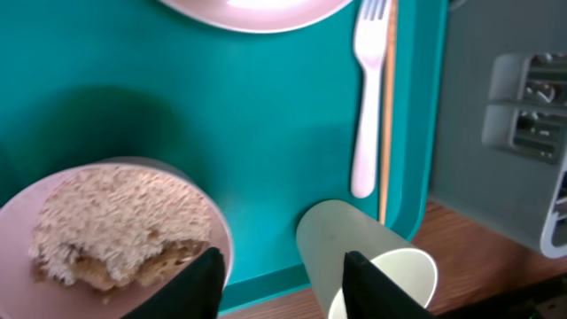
Which is closer to the camera if you compare the fork @ (365,106) and the teal tray @ (178,89)?
Answer: The teal tray
Distance from camera to the cup @ (390,267): does it exceed 9.5 cm? (Y/N)
Answer: Y
Depth estimate for the spot at (335,192), please. (in cm)
Answer: About 23.9 cm
camera distance: the spot at (414,79) less than the spot at (452,229)? (Y/N)
Answer: Y
Distance of the fork @ (365,106) relative to the teal tray @ (178,89)? (in cm)
Answer: About 13.0 cm
Work out how far the spot at (414,86) is from the camera's viewpoint. (in cm)
Answer: About 22.5 cm
If I'm looking through this camera, how far away is the spot at (154,176)? (in cm)
Answer: About 17.5 cm
Depth to the spot at (527,285), please. (in cm)
Answer: About 39.0 cm
